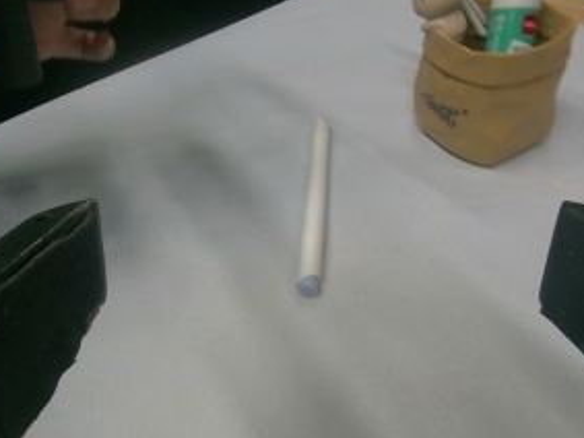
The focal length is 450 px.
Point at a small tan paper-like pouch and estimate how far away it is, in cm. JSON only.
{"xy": [483, 94], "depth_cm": 24.2}
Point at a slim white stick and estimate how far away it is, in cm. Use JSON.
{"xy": [308, 286], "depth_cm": 22.7}
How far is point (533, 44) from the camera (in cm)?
25.1
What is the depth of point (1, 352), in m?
0.059
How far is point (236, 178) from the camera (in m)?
0.314
